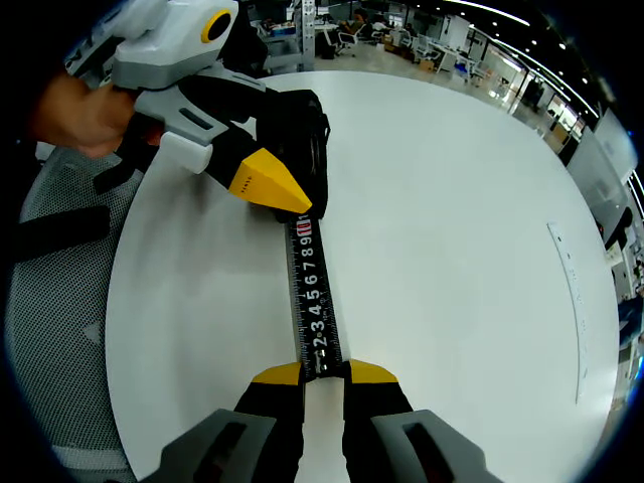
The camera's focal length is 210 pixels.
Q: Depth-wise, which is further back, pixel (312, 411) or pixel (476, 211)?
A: pixel (476, 211)
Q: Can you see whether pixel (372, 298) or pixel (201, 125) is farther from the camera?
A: pixel (372, 298)
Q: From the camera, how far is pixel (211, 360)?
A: 0.123 m
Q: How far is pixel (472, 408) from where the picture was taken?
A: 0.105 m
